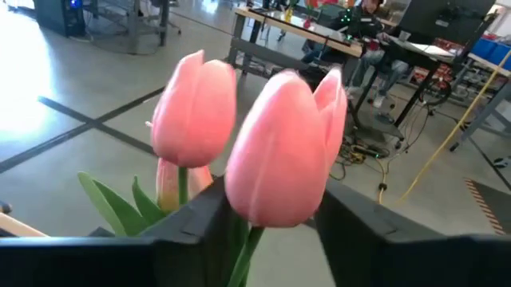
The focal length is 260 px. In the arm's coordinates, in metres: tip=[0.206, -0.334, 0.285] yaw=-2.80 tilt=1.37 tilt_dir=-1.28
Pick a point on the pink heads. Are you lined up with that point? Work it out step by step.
Pink heads: pixel (279, 151)
Where the gripper would land if lowered vertically: (279, 184)
Offset right in the picture ~ -0.013 m
Offset up in the picture ~ -0.026 m (as if seen from straight overhead; perspective puts the point's pixel above the landing spot)
Picture right, in the arm's axes = (cos(yaw), sin(yaw)) = (cos(-2.80), sin(-2.80)) = (-0.942, -0.335)
Picture up, in the arm's axes = (-sin(yaw), cos(yaw)) = (0.335, -0.942)
Move = offset right * picture right + offset up * picture up = -0.013 * (-0.942, -0.335) + (-0.026) * (0.335, -0.942) = (0.004, 0.029) m
New position = tip + move = (0.206, -0.334) + (0.004, 0.029) = (0.210, -0.305) m
Distance to move = sqrt(0.004**2 + 0.029**2) = 0.029 m
Lined up (within 0.02 m)? 0.029 >= 0.02, so no
